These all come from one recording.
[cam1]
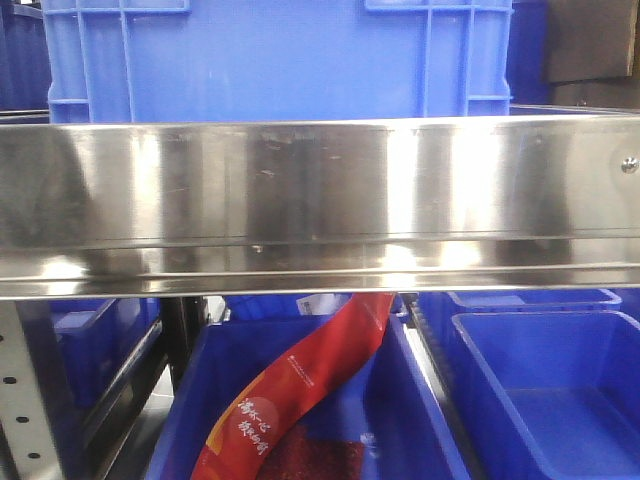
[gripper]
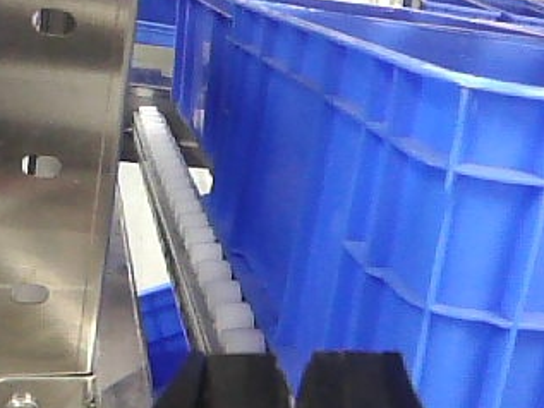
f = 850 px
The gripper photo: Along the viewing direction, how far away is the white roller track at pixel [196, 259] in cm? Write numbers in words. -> fifty-six centimetres
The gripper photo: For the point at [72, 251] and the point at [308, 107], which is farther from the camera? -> the point at [308, 107]
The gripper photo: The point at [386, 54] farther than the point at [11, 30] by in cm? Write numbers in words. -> six centimetres
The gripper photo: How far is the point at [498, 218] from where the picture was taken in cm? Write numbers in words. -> twenty-eight centimetres
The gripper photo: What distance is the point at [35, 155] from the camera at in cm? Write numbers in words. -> twenty-six centimetres
